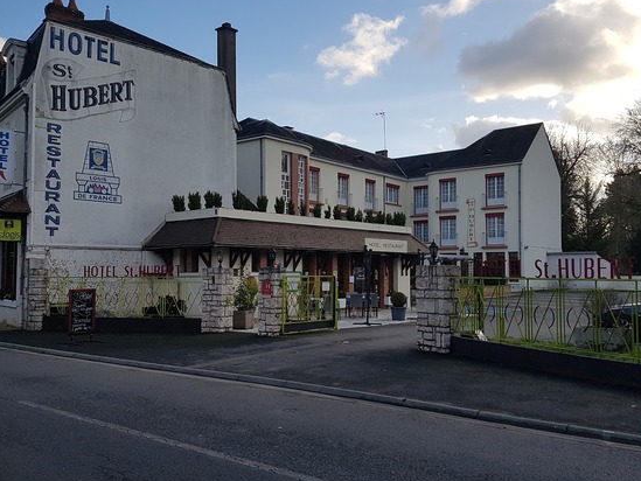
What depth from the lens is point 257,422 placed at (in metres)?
7.89

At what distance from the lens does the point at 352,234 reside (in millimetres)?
28604

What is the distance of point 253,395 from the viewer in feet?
32.6

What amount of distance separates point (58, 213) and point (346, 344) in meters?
12.5

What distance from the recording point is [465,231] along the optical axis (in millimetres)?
45765

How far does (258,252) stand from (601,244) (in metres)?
36.8

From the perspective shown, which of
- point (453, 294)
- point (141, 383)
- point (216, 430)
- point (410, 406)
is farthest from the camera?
point (453, 294)

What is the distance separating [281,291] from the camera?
695 inches

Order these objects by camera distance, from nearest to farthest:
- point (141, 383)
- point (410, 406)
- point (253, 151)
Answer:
point (410, 406)
point (141, 383)
point (253, 151)

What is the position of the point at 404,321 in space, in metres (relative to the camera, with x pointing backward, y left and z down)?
(-23.30, -3.30, 3.18)

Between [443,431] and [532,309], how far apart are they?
528 cm

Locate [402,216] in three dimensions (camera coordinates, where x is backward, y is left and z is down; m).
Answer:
(-32.62, -4.50, -1.32)

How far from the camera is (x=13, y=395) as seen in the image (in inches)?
375

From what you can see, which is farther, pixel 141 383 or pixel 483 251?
pixel 483 251

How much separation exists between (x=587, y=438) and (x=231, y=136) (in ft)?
76.9

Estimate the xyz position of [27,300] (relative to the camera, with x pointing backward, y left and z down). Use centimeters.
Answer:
(-2046, 999, 205)

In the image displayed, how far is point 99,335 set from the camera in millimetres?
18931

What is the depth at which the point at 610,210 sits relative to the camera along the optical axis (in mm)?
40344

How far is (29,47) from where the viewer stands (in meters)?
23.8

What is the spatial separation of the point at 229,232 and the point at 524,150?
2859 cm

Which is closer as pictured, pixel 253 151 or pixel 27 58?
pixel 27 58

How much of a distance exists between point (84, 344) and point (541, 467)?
1358cm

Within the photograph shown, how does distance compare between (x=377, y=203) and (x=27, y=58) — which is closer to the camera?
(x=27, y=58)
